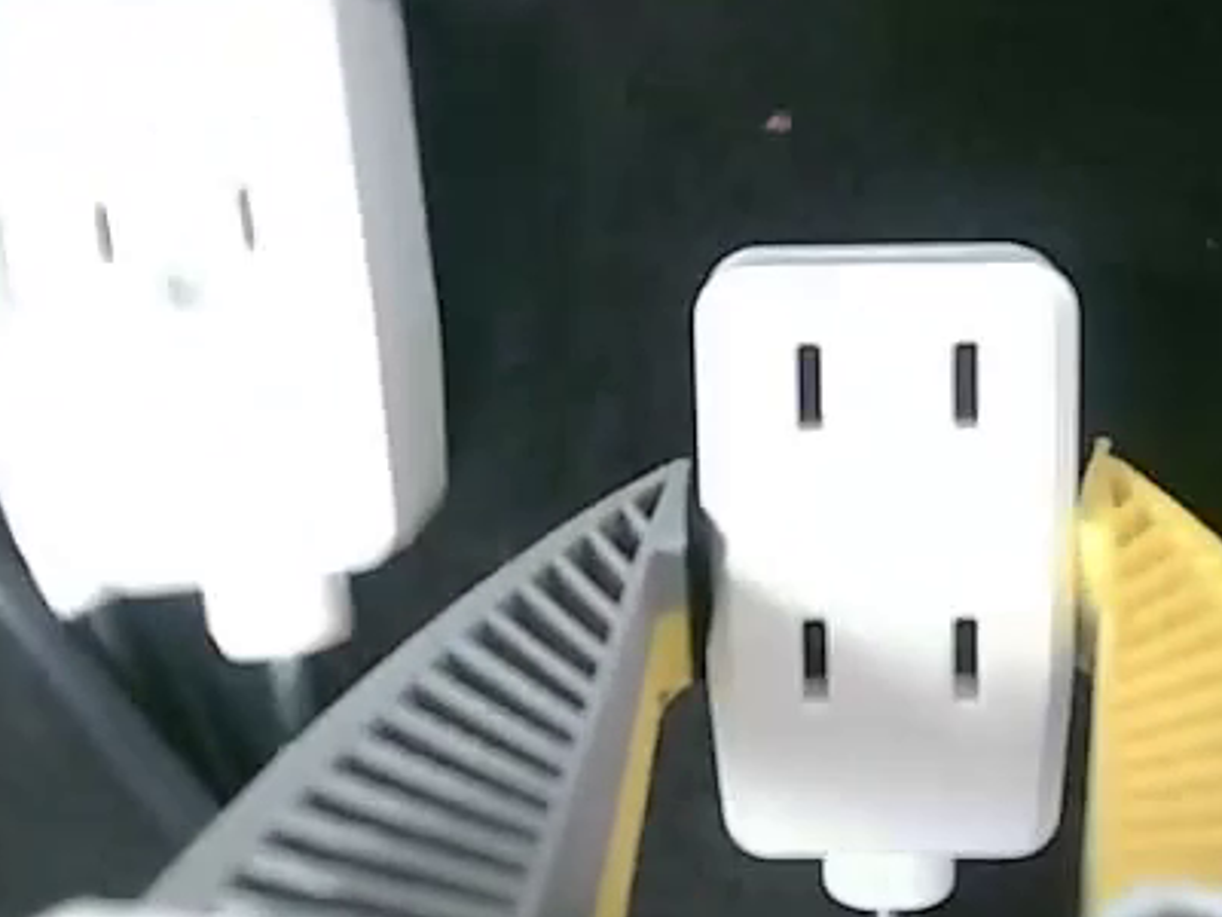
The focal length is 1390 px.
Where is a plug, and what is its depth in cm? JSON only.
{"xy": [884, 386], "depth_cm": 11.5}
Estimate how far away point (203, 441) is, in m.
0.119
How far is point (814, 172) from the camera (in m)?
0.134
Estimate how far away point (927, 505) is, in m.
0.116
